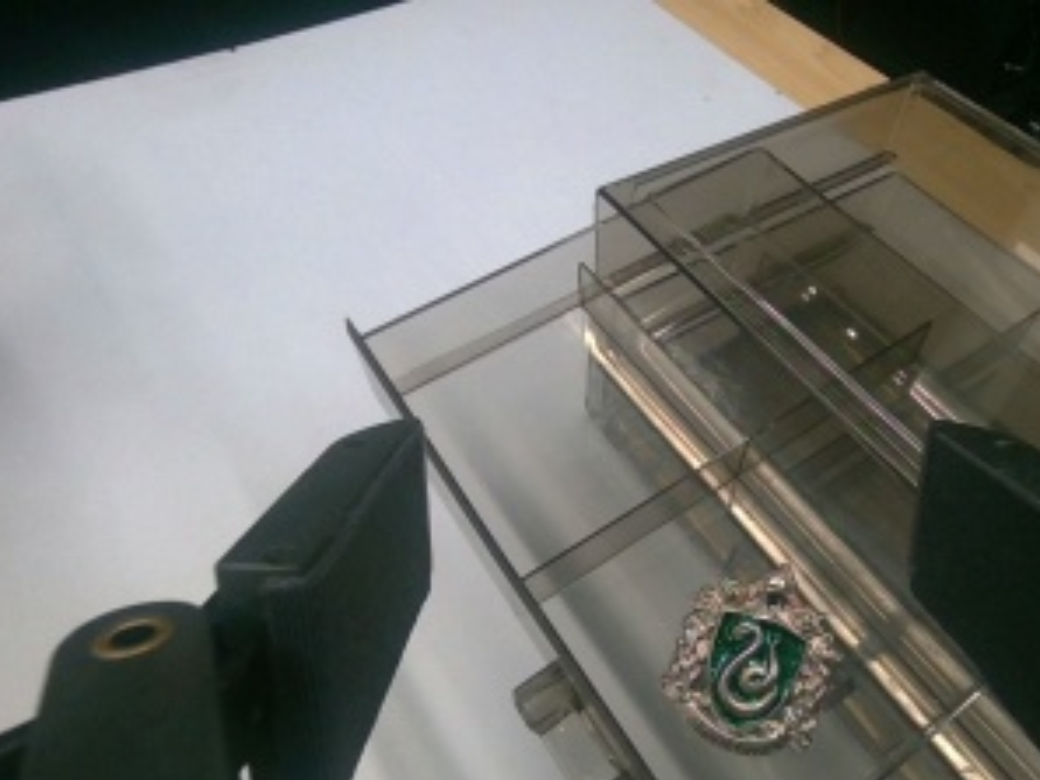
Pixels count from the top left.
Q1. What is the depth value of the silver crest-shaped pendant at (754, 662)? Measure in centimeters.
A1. 16.0 cm or so.

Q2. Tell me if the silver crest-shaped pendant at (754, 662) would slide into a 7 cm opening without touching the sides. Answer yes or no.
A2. yes

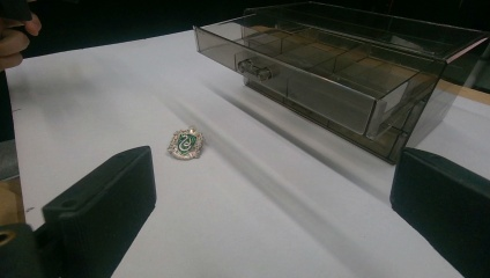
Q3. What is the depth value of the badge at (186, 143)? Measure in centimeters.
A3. 25.5 cm or so.

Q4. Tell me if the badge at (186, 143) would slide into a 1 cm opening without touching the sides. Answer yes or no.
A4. no

